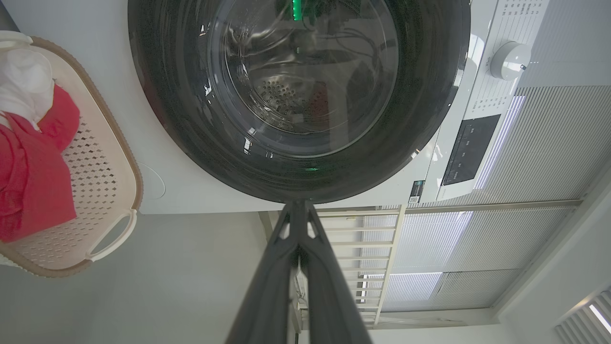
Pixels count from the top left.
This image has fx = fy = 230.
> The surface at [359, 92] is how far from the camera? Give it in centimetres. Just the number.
41.0
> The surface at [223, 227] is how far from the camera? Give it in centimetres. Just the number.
113.4
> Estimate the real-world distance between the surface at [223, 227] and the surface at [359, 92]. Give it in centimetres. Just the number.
95.6
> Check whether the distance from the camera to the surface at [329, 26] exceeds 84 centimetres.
No.
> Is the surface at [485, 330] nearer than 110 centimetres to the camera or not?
No.
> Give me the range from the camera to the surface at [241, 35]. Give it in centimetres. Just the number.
38.1
